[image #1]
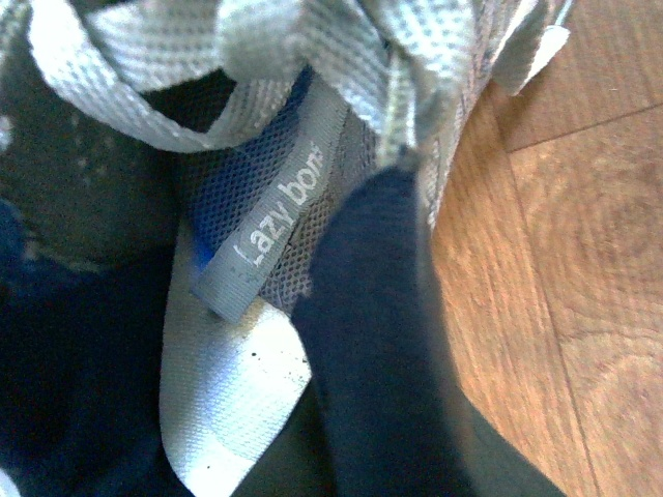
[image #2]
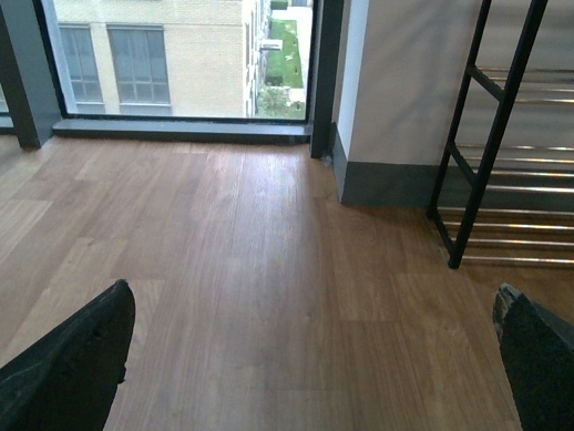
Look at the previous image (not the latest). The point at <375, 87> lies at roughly 60 millimetres from the camera.
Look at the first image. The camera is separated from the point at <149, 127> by 64 millimetres.
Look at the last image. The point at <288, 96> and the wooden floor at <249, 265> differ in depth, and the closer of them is the wooden floor at <249, 265>.
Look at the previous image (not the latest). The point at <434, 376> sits 69 millimetres from the camera.
